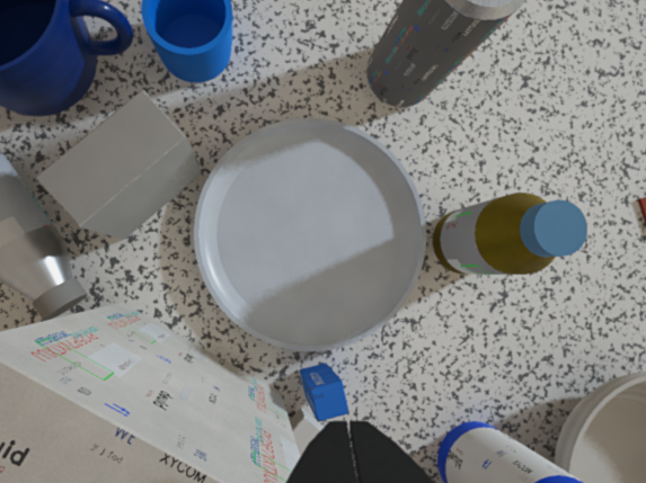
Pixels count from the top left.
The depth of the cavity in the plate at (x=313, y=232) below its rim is 10 mm.
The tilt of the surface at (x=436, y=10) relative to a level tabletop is 90°.
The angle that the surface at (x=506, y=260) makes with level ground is 63°.
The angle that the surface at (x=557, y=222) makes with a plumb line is 90°.
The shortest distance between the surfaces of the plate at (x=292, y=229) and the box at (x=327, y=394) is 11 mm.
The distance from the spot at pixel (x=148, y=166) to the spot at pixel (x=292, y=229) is 127 mm.
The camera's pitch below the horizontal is 80°.
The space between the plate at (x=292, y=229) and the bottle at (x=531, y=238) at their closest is 10 mm.
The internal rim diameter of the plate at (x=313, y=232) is 159 mm.
